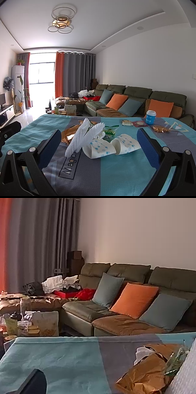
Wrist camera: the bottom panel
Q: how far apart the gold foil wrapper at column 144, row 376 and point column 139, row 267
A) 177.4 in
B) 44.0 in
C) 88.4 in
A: C) 88.4 in
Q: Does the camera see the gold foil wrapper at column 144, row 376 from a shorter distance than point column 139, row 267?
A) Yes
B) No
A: A) Yes
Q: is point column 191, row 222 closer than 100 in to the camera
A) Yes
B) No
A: A) Yes
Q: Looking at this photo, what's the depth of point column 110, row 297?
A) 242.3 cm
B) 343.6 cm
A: A) 242.3 cm
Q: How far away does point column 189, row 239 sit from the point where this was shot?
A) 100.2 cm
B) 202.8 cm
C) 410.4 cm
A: B) 202.8 cm
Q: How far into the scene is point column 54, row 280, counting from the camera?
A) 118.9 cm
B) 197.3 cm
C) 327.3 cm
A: C) 327.3 cm
